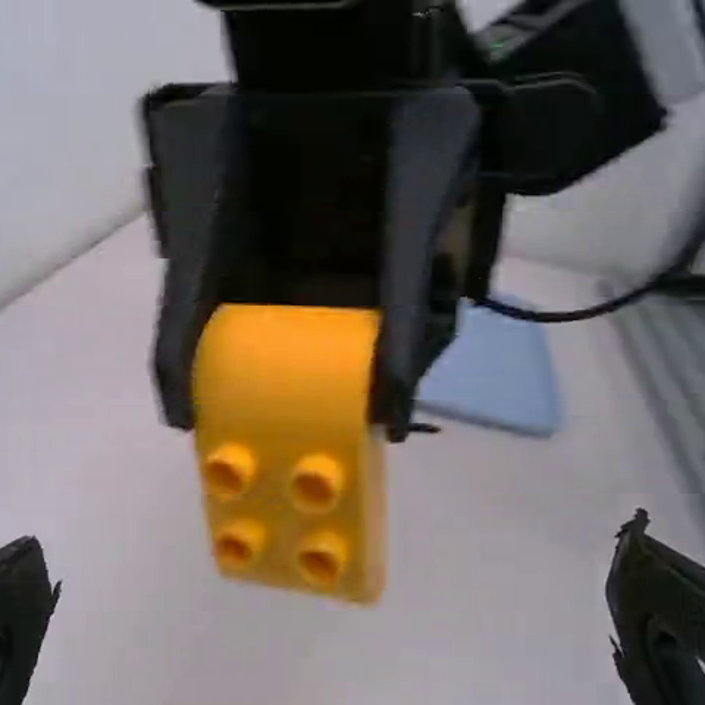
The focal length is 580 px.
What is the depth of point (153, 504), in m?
0.410
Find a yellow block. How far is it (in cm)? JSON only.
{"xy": [290, 448], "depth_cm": 9.8}
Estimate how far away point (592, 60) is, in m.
0.197
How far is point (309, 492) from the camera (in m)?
0.098
